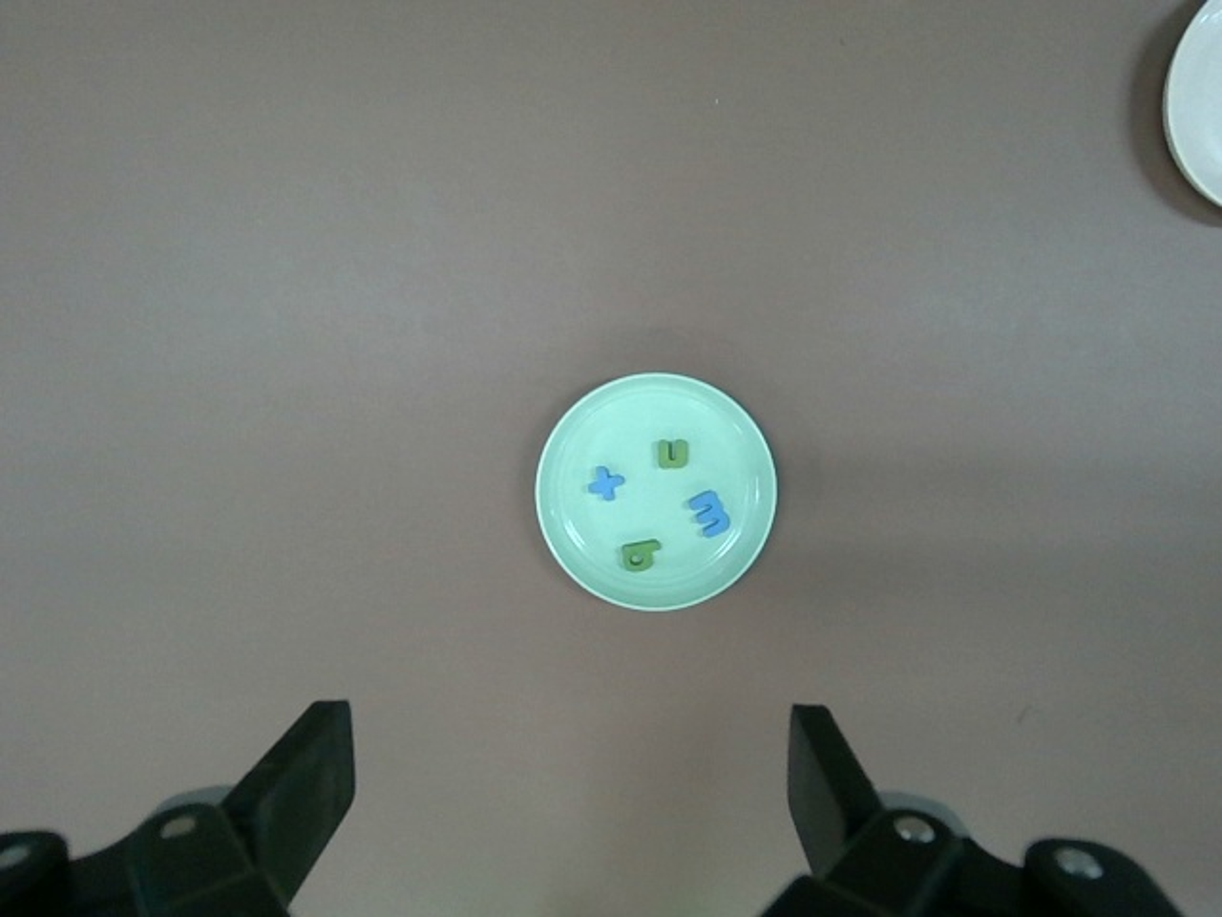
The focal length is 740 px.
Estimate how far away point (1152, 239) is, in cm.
61.6
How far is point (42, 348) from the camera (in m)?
0.621
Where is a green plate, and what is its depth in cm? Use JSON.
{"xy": [655, 486], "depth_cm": 63.5}
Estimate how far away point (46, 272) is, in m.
0.613
